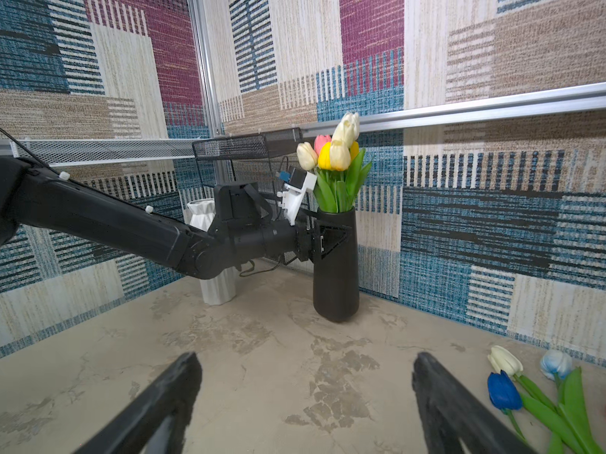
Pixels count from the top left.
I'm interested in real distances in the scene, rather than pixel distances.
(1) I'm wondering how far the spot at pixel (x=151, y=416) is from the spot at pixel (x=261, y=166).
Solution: 30in
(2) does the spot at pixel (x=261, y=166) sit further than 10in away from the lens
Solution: yes
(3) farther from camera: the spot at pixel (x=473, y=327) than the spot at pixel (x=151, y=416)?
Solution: yes
